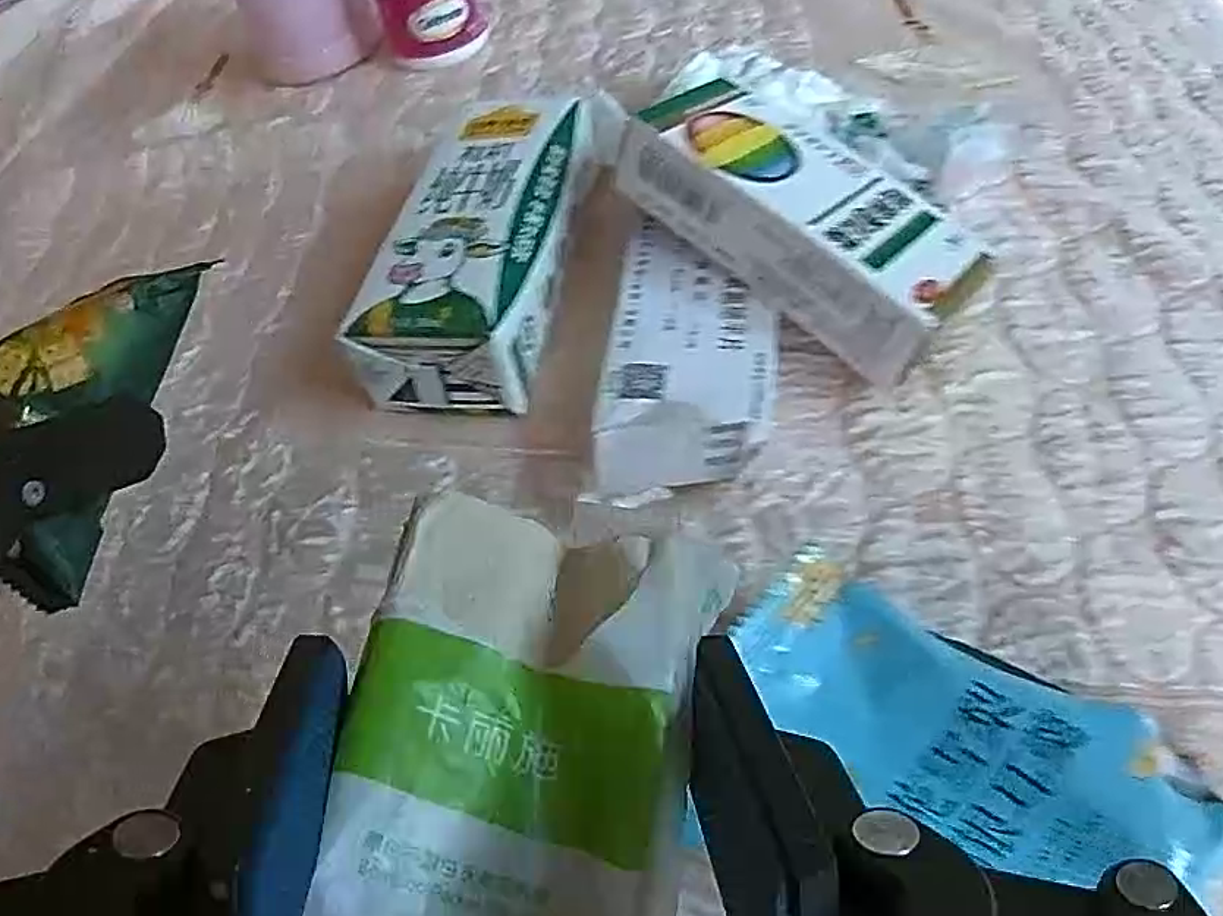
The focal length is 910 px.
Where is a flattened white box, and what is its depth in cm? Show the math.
Location: (687, 362)
Opposite edges: (606, 355), (774, 388)
Apparent size = sqrt((774 - 606)**2 + (388 - 355)**2) = 171 px
Actual size ~ 4.5 cm
Distance = focal length * actual size / apparent size = 910 * 4.5 / 171 = 23.9 cm
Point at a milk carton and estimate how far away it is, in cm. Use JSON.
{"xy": [474, 260], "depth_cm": 24.9}
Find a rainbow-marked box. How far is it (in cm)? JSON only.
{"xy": [797, 208], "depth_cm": 22.2}
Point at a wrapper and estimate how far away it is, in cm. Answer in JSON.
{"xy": [78, 348], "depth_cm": 18.1}
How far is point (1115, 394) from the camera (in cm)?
21.1
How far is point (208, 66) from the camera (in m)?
0.50
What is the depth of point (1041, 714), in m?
0.15
